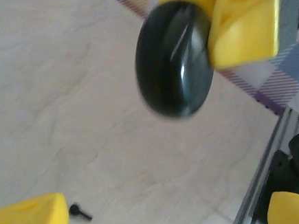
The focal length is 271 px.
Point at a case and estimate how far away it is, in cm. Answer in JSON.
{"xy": [175, 60], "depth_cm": 9.4}
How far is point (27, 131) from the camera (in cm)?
41.2
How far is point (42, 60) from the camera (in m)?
0.528
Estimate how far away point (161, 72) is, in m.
0.095
